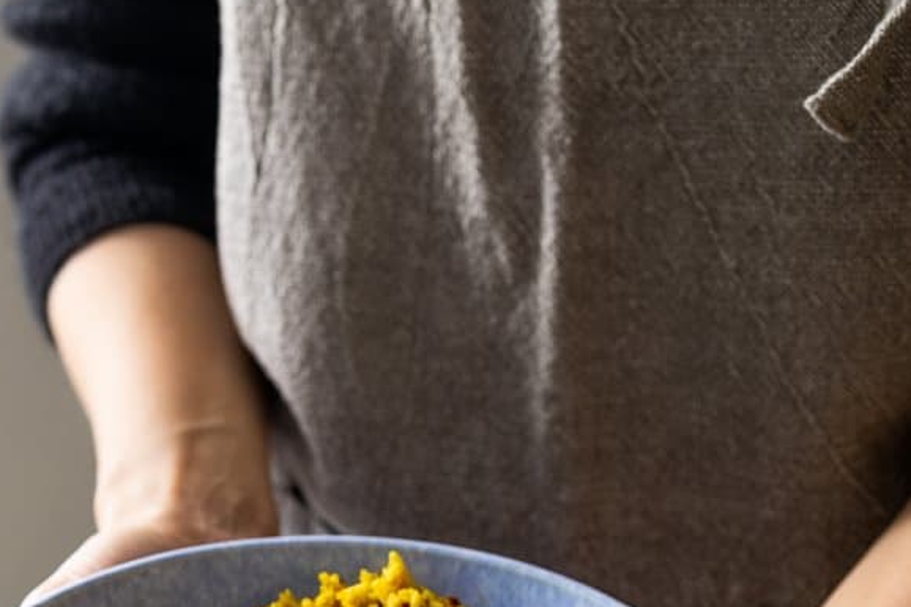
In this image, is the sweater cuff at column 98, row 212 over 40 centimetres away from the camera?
Yes
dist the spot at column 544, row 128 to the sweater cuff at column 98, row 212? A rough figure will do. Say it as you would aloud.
Twenty-one centimetres
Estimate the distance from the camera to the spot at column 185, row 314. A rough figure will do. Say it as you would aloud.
Eighty-six centimetres
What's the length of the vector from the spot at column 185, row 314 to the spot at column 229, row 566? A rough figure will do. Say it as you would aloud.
Seventeen centimetres
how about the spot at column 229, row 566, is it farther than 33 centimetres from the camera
Yes
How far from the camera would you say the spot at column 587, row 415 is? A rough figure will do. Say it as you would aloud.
Seventy-eight centimetres
